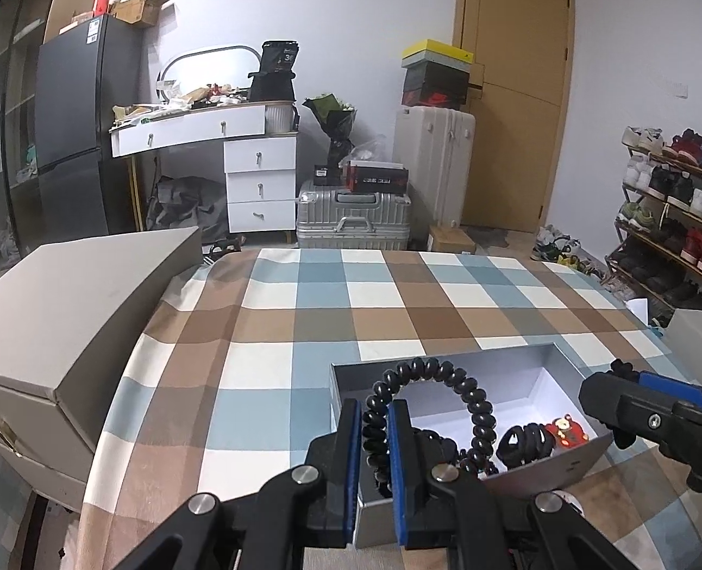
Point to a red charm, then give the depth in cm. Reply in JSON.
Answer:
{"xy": [566, 431], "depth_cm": 15.9}

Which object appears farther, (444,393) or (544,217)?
(544,217)

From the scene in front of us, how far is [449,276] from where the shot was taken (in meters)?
0.476

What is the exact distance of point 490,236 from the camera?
6.619ft

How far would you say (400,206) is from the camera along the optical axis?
1344 millimetres

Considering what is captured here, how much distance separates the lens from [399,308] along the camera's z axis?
389mm

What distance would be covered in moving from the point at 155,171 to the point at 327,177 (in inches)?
45.64

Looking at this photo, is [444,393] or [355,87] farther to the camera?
[355,87]

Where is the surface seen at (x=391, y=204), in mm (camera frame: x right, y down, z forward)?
(161, -331, 1339)

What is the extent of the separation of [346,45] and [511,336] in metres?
1.873

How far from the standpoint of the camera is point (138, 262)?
1.227 feet

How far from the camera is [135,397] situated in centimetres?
23.4

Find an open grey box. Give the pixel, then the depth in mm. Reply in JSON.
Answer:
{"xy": [547, 472], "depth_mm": 145}

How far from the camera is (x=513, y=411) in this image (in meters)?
0.245

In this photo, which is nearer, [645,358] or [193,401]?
[193,401]

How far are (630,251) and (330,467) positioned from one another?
1.879m

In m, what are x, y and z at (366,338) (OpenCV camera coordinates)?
(0.015, 0.054, 0.334)

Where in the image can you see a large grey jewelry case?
(63, 325)

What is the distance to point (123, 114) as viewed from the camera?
1298 millimetres

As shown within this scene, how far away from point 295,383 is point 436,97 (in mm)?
1615

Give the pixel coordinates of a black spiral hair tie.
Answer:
(474, 396)
